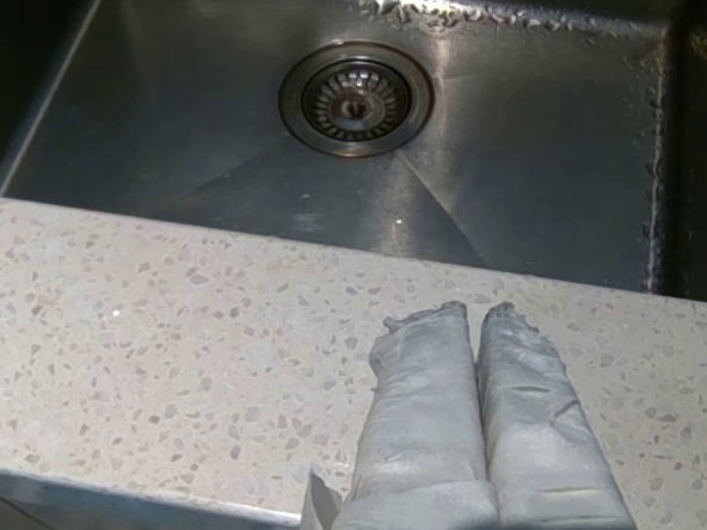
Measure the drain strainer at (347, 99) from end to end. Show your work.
True size ≈ 11.7 cm
Edges: (280, 99), (430, 99)
Size in the image = 430 - 280 = 150 px
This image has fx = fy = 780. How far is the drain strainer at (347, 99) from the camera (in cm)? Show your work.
Distance = focal length * true size / size in the image = 780 * 11.7 / 150 = 60.8 cm
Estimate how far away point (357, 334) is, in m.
0.26
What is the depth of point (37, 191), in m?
0.57
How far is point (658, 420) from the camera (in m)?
0.25
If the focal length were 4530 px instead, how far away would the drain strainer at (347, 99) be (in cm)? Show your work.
Distance = focal length * true size / size in the image = 4530 * 11.7 / 150 = 353.3 cm
